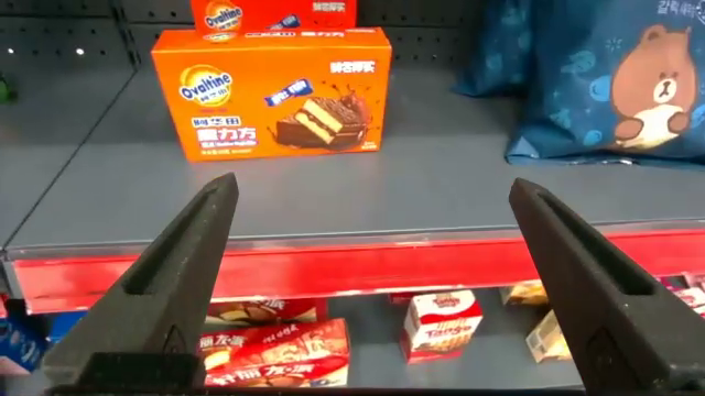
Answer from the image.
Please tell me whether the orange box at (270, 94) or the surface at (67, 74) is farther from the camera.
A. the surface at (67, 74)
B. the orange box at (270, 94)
A.
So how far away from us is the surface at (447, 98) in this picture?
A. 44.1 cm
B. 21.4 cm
A.
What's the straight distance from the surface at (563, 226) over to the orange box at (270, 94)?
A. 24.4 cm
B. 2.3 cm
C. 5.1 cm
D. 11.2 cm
A.
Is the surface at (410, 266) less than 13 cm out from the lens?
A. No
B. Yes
A.
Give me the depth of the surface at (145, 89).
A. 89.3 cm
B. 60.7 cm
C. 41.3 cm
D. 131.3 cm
C.
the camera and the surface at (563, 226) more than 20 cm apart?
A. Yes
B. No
B.
